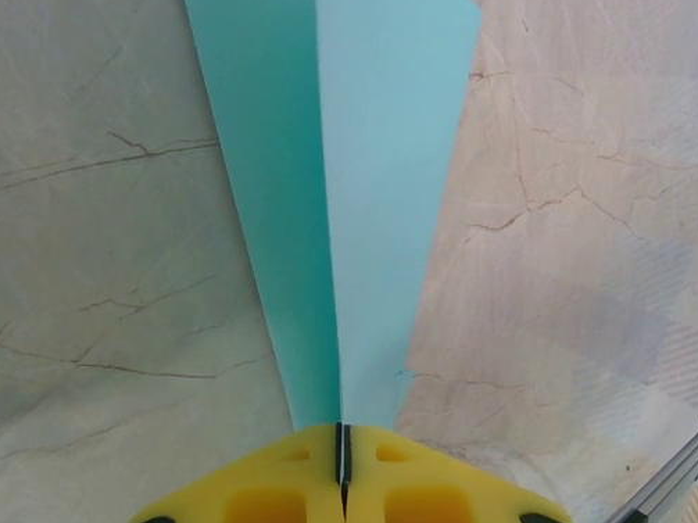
How far away does the paper at pixel column 362, row 151 sit from the point where this was shot?
a) 12.9 centimeters b) 23.0 centimeters c) 7.2 centimeters
Answer: a
How far away does point column 440, row 175 sit from the point where this was shot?
a) 116.9 centimeters b) 15.1 centimeters c) 29.9 centimeters d) 59.2 centimeters
Answer: b
How far away does point column 676, row 176 sit from the point where this was shot?
a) 58.7 centimeters b) 121.6 centimeters c) 28.3 centimeters d) 13.7 centimeters
Answer: c
How far away does point column 411, row 181 sit from the point where this was shot?
a) 63.5 centimeters b) 14.4 centimeters c) 133.6 centimeters d) 30.2 centimeters
Answer: b
How far away does point column 292, row 15 sit from the point where this was shot?
a) 10.6 centimeters b) 16.7 centimeters c) 6.7 centimeters d) 26.3 centimeters
Answer: a
How far away does point column 440, row 150 sit from the point where this was shot?
a) 14.8 centimeters b) 6.8 centimeters c) 3.2 centimeters
Answer: a
